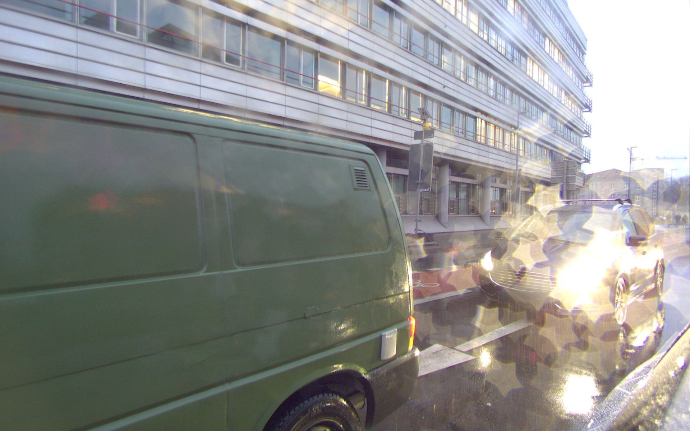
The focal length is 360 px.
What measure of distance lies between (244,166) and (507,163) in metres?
28.0

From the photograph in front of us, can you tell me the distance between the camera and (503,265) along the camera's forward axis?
5.25 metres

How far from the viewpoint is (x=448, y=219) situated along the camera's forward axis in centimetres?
2131

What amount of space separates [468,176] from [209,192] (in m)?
25.2

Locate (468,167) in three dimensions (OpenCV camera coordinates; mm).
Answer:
(8900, -2899, 24759)

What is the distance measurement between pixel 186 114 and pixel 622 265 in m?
5.50

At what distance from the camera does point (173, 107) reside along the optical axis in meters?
1.37

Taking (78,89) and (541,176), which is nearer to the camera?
(78,89)

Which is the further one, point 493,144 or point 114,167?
point 493,144

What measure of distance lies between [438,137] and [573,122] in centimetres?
2843

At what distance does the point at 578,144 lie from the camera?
1605 inches

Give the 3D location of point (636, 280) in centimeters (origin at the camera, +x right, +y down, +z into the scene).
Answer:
(440, 99, 529)

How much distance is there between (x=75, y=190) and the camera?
40.5 inches

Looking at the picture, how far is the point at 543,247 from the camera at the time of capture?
17.2ft

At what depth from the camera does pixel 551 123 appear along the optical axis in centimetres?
3363

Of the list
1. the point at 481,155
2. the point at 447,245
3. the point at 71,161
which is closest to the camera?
the point at 71,161

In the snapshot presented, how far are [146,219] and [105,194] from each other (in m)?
0.19

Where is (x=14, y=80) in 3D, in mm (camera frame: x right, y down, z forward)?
(-986, -382, 1081)

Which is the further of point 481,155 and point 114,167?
point 481,155

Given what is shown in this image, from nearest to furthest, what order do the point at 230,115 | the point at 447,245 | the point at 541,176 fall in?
the point at 230,115, the point at 447,245, the point at 541,176

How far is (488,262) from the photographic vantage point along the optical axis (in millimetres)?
5620

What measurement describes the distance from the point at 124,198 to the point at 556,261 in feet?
17.2

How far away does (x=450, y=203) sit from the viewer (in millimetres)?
23039
